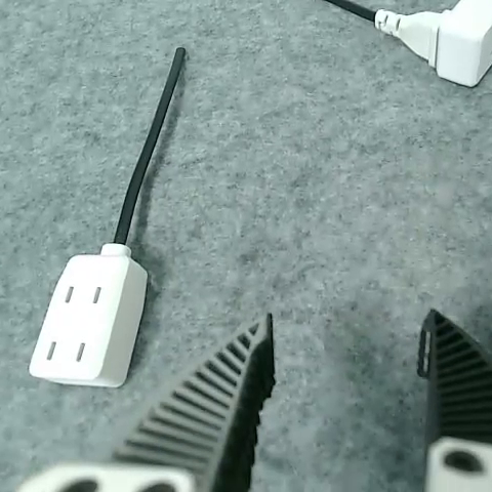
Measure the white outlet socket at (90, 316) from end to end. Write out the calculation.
Physical span ~ 5.0 cm
Opposite edges: (74, 384), (109, 244)
Apparent span = sqrt((109 - 74)**2 + (384 - 244)**2) = 144 px
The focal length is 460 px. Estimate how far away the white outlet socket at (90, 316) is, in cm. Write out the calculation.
Distance = focal length * physical span / apparent span = 460 * 5.0 / 144 = 16.0 cm
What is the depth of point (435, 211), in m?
0.173
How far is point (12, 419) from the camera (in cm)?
16.6
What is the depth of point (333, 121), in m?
0.197
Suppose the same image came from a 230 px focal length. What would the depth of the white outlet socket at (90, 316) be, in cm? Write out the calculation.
Distance = focal length * physical span / apparent span = 230 * 5.0 / 144 = 8.0 cm
